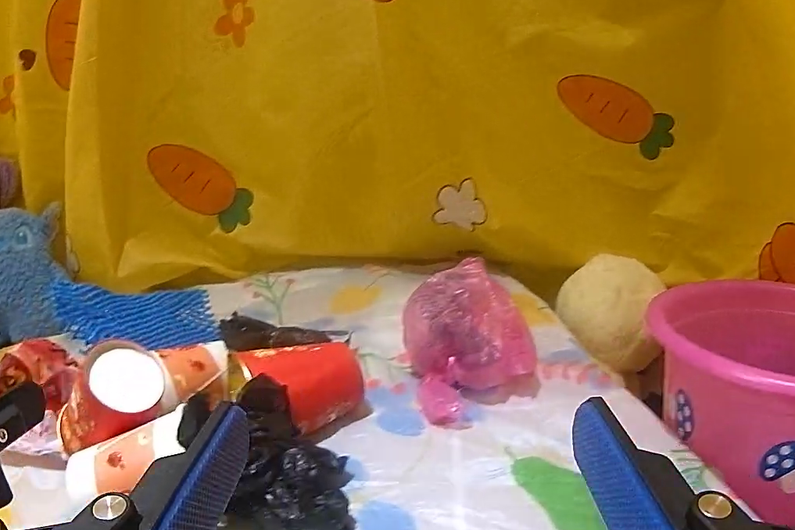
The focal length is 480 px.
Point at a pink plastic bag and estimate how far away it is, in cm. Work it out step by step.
Location: (467, 330)
Edges: (409, 361), (522, 316)
Span in pixels = sqrt((522 - 409)^2 + (361 - 316)^2) = 122 px
True span: about 9.5 cm
Distance from the camera = focal length * true span / span in pixels = 480 * 9.5 / 122 = 37.4 cm
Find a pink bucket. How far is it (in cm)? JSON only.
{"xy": [787, 400], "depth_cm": 19.6}
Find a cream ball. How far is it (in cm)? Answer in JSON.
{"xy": [607, 306], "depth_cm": 49.2}
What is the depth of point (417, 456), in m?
0.300
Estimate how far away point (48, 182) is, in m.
0.540
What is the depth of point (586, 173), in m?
0.602
